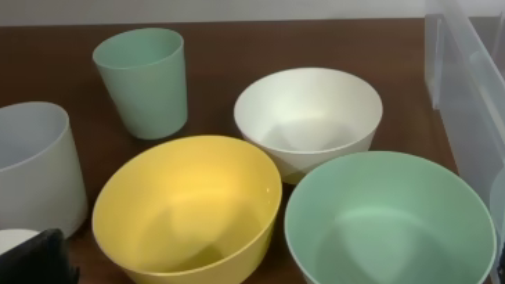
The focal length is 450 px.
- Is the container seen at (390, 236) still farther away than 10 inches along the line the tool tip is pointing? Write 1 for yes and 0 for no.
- 0
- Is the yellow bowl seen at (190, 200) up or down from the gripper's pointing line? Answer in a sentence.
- Move down.
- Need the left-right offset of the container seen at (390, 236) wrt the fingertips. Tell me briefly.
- 2.6 inches to the right, roughly.
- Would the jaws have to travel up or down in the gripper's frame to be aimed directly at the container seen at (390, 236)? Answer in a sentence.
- It's down.
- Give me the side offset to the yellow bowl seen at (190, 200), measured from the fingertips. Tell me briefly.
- Probably 2.8 inches to the left.
